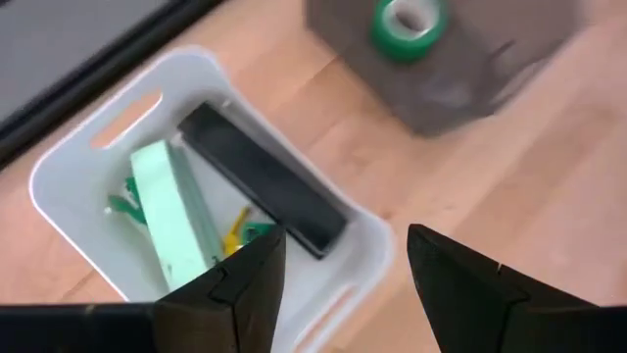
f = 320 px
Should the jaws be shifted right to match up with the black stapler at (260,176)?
no
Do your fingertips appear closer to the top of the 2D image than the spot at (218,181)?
No.
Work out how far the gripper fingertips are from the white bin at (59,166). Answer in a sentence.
Measured from the fingertips, the white bin at (59,166) is 0.199 m away.
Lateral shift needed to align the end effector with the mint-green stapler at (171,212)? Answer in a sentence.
The off-center distance of the mint-green stapler at (171,212) from the gripper centerline is 0.106 m left.
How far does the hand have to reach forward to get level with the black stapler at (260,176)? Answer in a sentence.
Ignoring sideways offset, the black stapler at (260,176) is ahead of the fingertips along the tool axis by 0.110 m.
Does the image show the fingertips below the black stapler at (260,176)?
Yes.
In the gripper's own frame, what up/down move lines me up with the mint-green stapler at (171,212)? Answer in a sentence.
The gripper's vertical error to the mint-green stapler at (171,212), expressed in its own frame, is 0.036 m down.
